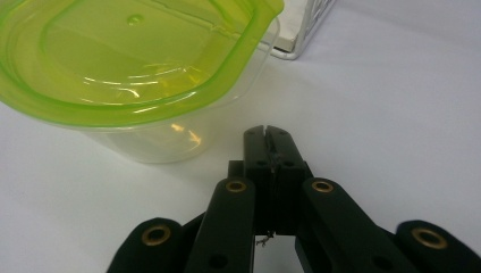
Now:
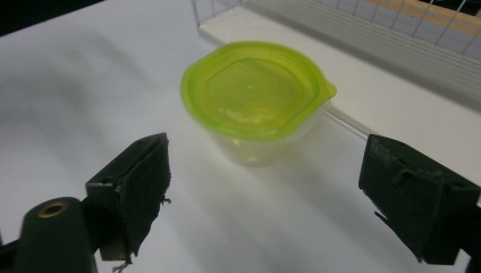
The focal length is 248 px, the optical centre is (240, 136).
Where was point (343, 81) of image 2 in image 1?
out of view
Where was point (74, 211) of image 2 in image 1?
on the gripper
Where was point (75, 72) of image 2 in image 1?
out of view
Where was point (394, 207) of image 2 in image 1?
on the gripper
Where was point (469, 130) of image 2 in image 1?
out of view
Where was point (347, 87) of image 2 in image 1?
out of view
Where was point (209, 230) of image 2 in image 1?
out of view
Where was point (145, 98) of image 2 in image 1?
out of view
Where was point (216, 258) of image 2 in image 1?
out of view
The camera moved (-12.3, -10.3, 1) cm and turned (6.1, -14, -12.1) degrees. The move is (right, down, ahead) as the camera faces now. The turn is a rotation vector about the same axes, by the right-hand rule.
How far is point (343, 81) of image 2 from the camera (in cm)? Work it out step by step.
In image 1: out of view, so can't triangulate
Estimated depth ~ 24.8 cm
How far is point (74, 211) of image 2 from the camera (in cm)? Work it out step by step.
In image 1: it moves with the camera, so can't triangulate
Estimated depth ~ 5.9 cm
